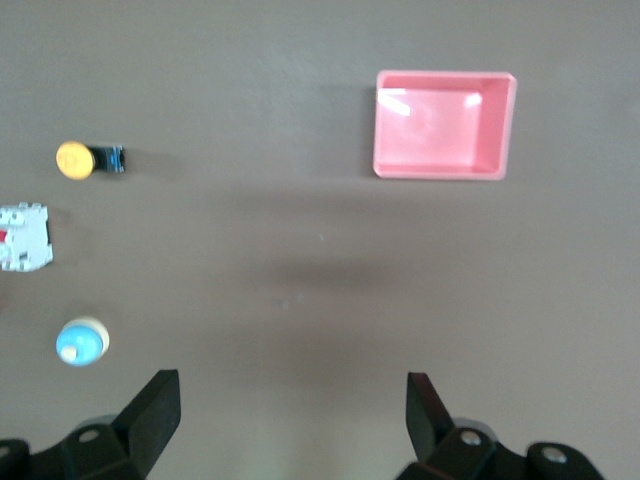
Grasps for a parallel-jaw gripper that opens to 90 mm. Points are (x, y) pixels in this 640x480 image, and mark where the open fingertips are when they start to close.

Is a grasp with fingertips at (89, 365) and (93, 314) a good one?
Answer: Yes

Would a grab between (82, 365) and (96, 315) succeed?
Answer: Yes

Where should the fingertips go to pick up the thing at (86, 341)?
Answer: [[64, 318], [107, 359]]

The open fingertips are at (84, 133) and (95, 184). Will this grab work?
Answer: Yes

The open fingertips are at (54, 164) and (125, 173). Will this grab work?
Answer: Yes

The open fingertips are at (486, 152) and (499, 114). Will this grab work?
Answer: No

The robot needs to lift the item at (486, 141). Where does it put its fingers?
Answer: [[438, 93], [440, 67]]

